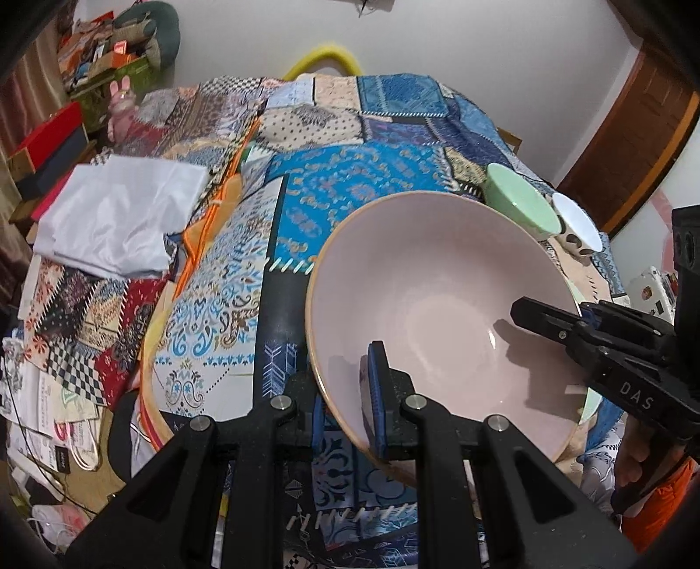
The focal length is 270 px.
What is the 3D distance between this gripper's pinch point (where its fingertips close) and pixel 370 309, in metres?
0.025

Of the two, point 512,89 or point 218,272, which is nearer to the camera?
point 218,272

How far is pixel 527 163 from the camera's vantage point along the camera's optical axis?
174.4 centimetres

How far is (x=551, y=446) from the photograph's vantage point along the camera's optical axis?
0.085 metres

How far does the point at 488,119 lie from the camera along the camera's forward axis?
0.710 metres

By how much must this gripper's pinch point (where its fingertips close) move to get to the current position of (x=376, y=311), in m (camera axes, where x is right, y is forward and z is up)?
(0.013, 0.010, 0.020)

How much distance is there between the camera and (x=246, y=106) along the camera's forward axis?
651 mm

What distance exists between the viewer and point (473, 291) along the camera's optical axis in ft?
0.530

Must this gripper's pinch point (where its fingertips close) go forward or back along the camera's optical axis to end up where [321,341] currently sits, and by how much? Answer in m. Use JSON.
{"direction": "back", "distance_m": 0.034}

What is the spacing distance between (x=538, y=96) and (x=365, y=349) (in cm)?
217.0

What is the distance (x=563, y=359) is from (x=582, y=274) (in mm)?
337

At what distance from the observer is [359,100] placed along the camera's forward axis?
64.8 cm

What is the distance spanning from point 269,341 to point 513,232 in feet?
0.596

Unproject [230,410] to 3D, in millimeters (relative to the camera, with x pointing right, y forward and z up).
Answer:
(-83, 157, -88)

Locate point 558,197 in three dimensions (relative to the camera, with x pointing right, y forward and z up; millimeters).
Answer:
(403, 388, 166)

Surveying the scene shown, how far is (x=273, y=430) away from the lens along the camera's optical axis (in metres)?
0.065

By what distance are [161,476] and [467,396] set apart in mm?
149

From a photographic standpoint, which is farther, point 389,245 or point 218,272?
point 218,272

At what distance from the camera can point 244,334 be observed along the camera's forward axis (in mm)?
188

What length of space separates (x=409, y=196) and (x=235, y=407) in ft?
0.568

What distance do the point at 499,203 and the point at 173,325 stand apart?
39.8 centimetres

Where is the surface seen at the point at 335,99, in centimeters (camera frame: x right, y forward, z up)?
(-4.3, 62.9, 51.6)

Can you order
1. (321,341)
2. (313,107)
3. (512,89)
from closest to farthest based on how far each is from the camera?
(321,341), (313,107), (512,89)

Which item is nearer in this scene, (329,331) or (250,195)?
(329,331)

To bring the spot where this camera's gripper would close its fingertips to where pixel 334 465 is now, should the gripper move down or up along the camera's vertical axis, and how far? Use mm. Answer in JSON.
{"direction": "down", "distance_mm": 87}

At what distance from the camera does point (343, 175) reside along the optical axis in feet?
1.040

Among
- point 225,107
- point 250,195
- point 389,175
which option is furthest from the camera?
point 225,107
